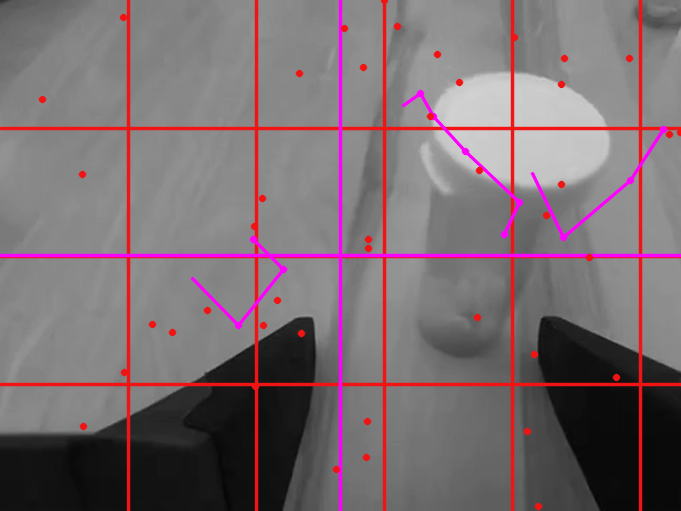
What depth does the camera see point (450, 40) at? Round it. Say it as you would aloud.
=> Seven inches.
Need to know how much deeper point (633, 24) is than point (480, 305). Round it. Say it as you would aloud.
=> Four inches.
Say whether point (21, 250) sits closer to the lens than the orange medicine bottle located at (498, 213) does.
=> No.
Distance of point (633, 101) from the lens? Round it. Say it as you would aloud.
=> Six inches.
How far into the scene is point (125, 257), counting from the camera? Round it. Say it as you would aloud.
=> Five inches.
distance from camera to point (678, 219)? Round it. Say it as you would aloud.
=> Five inches.
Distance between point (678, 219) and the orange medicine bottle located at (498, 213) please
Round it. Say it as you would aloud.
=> Four inches.
